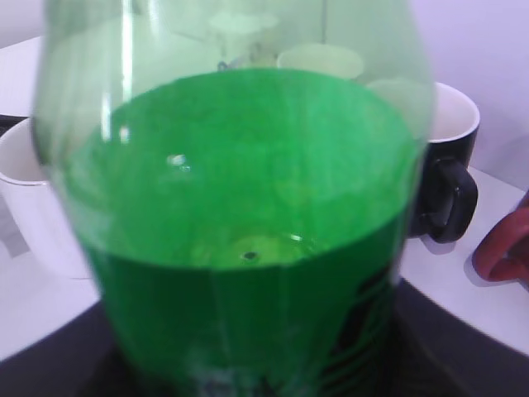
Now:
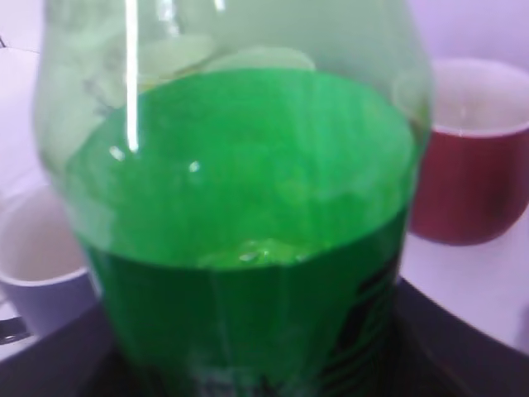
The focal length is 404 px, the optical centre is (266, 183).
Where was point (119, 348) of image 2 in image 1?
on the gripper
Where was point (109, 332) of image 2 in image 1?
on the gripper
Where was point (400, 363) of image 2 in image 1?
on the gripper
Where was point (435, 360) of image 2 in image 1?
on the gripper
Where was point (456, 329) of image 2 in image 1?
on the gripper
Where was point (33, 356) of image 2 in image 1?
on the gripper
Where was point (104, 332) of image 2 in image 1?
on the gripper
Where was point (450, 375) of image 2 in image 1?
on the gripper
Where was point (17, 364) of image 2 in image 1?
on the gripper
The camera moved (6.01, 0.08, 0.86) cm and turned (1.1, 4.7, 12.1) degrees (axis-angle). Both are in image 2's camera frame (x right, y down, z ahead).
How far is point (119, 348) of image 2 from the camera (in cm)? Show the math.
Same point in image 1: it moves with the camera, so can't triangulate
Estimated depth ≈ 6.9 cm
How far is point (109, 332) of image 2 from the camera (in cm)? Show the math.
Same point in image 1: it moves with the camera, so can't triangulate
Estimated depth ≈ 7.4 cm
